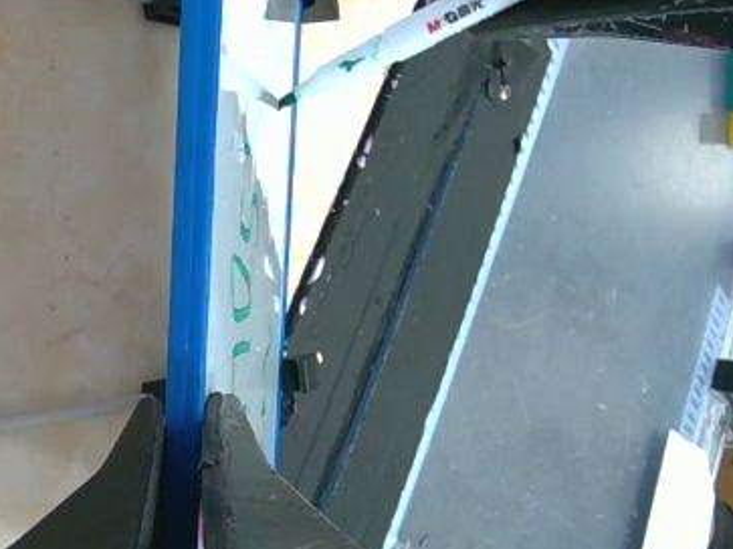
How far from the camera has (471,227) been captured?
491 millimetres

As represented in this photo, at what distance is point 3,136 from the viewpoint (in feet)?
0.86

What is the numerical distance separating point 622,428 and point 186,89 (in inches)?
23.79

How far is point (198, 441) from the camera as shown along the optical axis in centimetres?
12.3

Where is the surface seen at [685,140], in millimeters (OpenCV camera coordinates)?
(241, -104, 746)

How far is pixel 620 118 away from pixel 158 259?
421 mm

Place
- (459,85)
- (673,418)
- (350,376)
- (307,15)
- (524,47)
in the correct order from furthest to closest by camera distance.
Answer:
(673,418) → (524,47) → (459,85) → (350,376) → (307,15)

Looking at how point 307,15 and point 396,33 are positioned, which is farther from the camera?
point 307,15

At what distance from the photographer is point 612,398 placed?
657 millimetres

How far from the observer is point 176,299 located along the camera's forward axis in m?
0.12

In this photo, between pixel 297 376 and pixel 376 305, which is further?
pixel 376 305

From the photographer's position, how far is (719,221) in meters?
0.82

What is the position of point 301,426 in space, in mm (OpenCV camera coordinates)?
(-30, 68, 390)

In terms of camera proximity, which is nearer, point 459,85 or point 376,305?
point 376,305

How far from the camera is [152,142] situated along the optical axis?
12.33 inches

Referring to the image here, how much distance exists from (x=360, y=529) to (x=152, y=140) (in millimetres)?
217

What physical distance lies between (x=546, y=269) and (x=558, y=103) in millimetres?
101

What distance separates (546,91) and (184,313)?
463mm

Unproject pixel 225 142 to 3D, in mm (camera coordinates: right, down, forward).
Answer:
(-22, -20, 134)

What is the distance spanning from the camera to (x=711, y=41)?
220 millimetres

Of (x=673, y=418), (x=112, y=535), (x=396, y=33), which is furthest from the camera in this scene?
(x=673, y=418)

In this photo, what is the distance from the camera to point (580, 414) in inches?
24.29

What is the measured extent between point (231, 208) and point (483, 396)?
1.260 feet
